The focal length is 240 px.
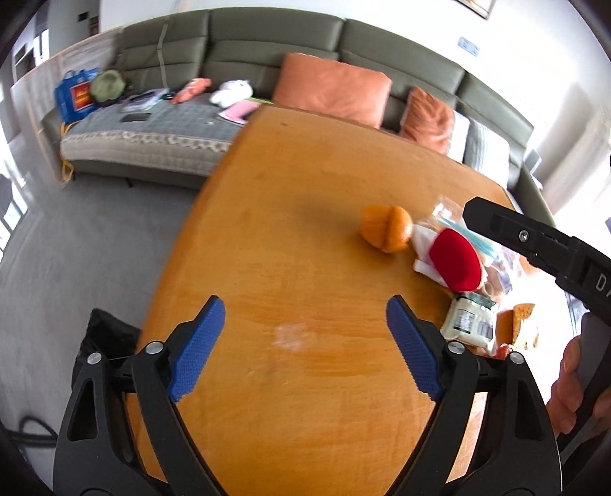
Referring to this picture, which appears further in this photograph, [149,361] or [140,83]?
[140,83]

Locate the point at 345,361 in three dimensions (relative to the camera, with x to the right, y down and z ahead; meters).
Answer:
(0.038, 0.118, 0.214)

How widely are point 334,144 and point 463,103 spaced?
4.340ft

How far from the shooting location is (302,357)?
0.21 meters

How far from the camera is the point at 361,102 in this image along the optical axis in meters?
1.00

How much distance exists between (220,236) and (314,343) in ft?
0.52

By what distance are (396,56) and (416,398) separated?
1.49 m

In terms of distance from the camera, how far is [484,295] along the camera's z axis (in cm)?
25.9

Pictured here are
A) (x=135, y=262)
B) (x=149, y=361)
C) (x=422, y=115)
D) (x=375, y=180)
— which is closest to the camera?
(x=149, y=361)

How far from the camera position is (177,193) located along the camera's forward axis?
1.15 m

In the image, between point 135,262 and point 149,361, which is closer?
point 149,361

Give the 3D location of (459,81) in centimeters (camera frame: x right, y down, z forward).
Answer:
(95.8, -102.4, 98.0)

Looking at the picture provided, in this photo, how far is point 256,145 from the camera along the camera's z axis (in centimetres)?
37.7

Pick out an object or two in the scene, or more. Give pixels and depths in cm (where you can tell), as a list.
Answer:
- clear plastic bag (443, 214)
- green sofa (267, 42): 92.8 cm
- black bag (103, 336)
- red-and-white wrapper (456, 263): 25.2 cm
- wooden table (290, 237): 28.5 cm
- white-green packet (472, 322): 23.2 cm

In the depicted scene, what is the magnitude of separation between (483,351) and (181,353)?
346mm

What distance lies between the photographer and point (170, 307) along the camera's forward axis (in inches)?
8.07

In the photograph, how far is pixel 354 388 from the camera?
0.654 ft

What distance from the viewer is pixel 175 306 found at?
20.7 centimetres
